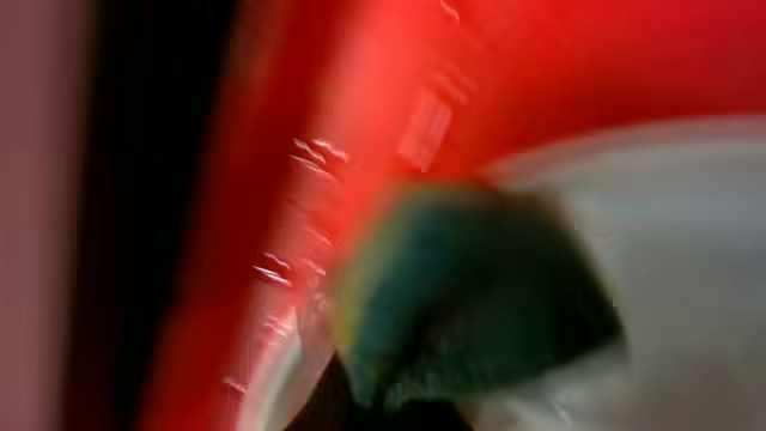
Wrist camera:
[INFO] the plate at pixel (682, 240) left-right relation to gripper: right
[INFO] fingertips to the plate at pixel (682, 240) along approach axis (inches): 0.2
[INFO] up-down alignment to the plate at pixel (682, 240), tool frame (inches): up: 1.2
